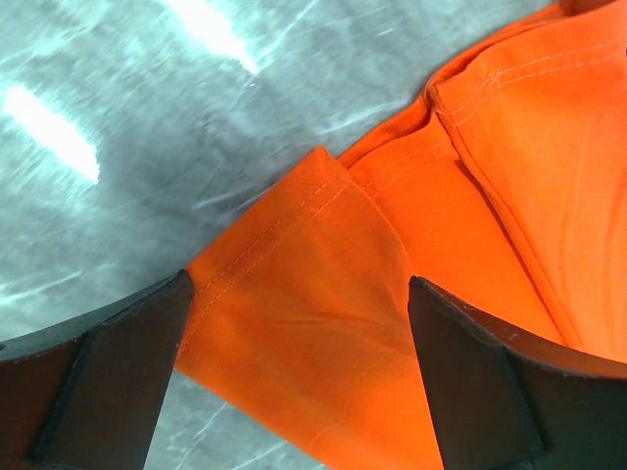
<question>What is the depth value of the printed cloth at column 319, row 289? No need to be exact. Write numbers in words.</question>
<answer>not found</answer>
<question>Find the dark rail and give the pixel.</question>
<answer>no dark rail in view</answer>
